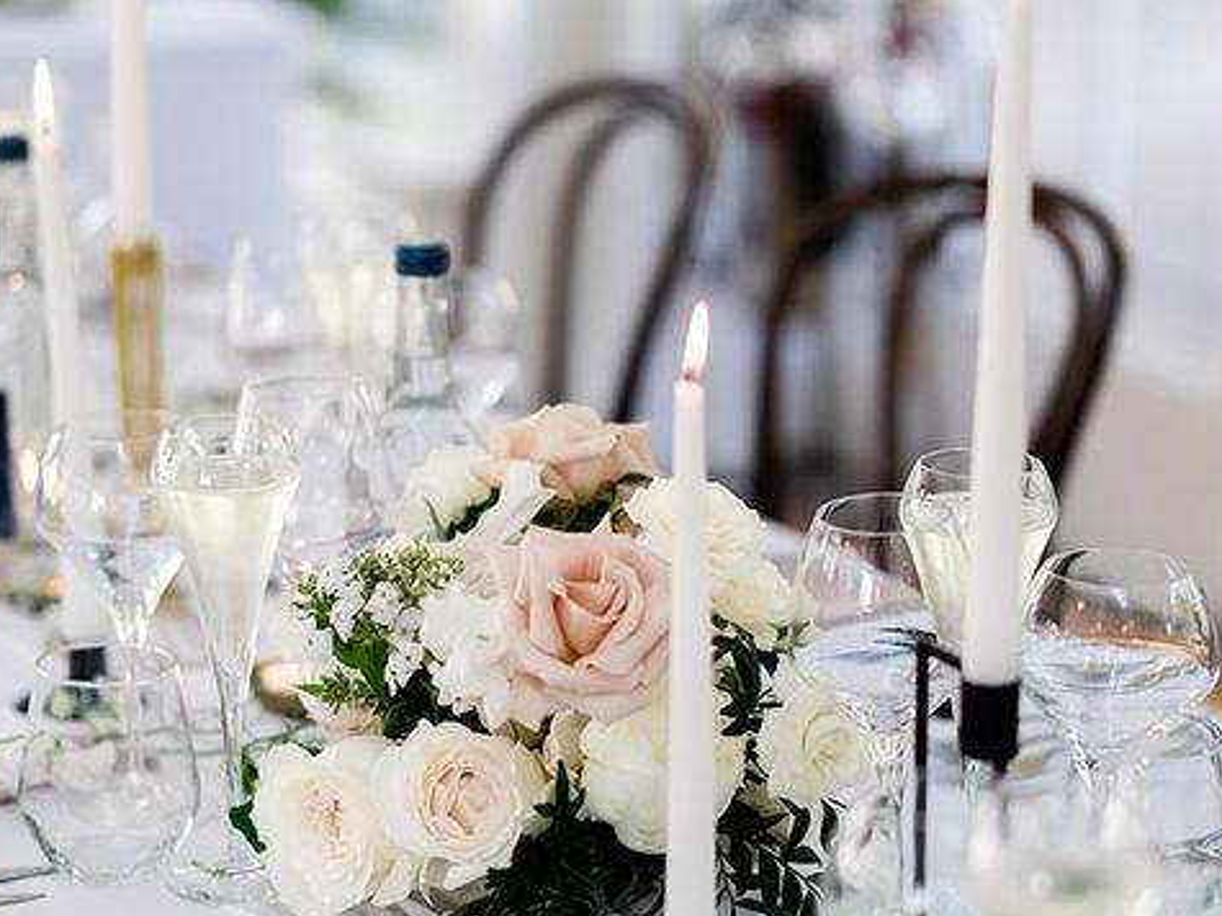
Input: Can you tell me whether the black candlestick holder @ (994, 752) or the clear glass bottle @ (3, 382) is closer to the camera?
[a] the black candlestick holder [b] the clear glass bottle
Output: a
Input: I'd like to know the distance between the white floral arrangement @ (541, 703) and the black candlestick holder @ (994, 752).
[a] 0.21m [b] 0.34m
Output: a
